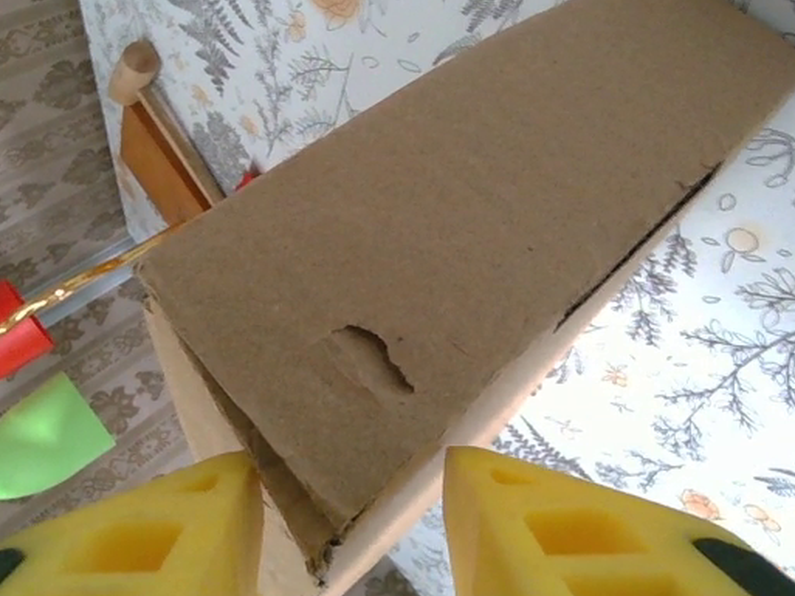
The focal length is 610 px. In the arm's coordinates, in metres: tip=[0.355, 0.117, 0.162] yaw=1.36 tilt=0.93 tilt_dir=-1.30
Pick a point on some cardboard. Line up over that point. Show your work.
Cardboard: at (383, 294)
Spot straight below the gripper: (356, 477)
Offset right in the picture ≈ -0.012 m (as if seen from straight overhead; perspective puts the point's pixel right of the landing spot)
Offset up in the picture ≈ 0.019 m
Picture right, in the arm's axes = (cos(yaw), sin(yaw)) = (cos(1.36), sin(1.36)) = (0.209, 0.978)
Picture up, in the arm's axes = (-sin(yaw), cos(yaw)) = (-0.978, 0.209)
Move = offset right × picture right + offset up × picture up = -0.012 × (0.209, 0.978) + 0.019 × (-0.978, 0.209) = (-0.021, -0.008) m
New position = tip + move = (0.355, 0.117) + (-0.021, -0.008) = (0.334, 0.109) m
Distance to move = √((-0.021)² + (-0.008)²) = 0.022 m
Already lined up (within 0.02 m)? 0.022 ≥ 0.02, so no
